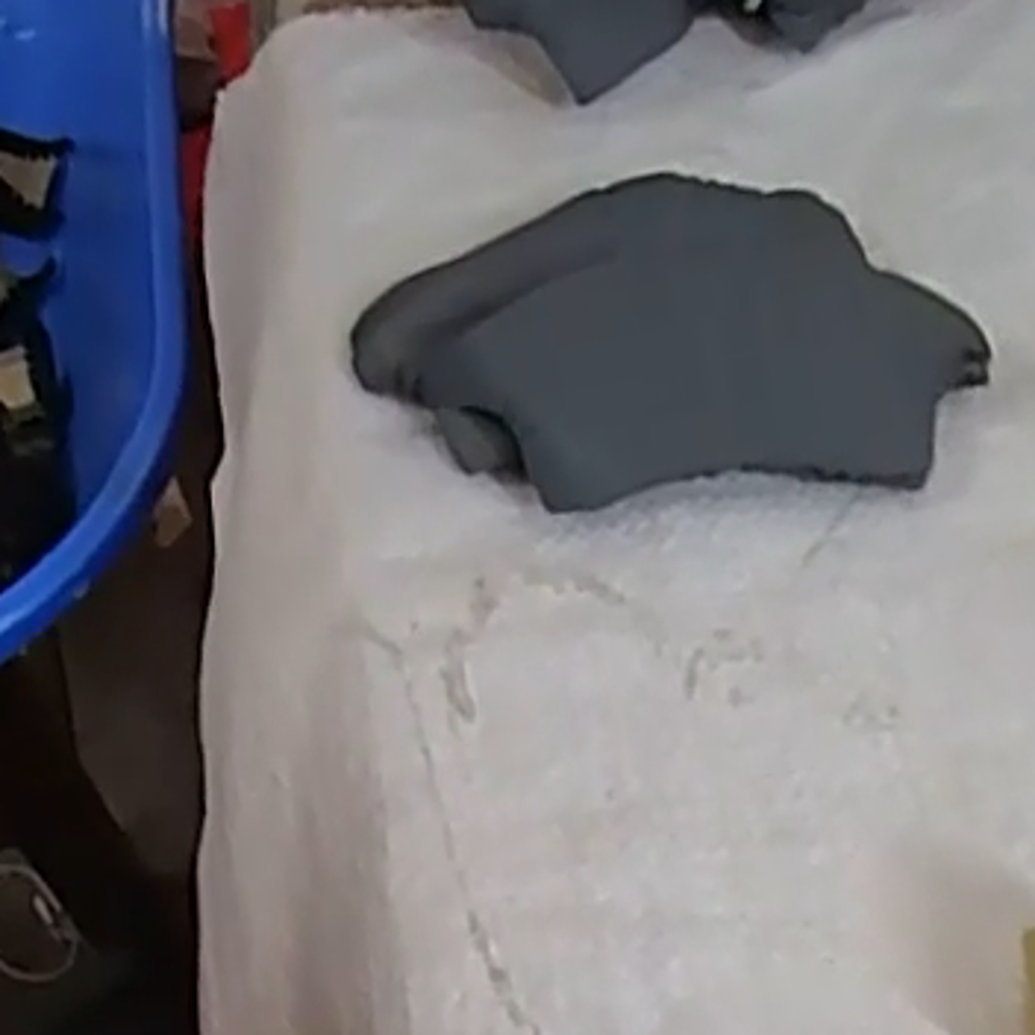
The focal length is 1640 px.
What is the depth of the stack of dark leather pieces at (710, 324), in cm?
38.7
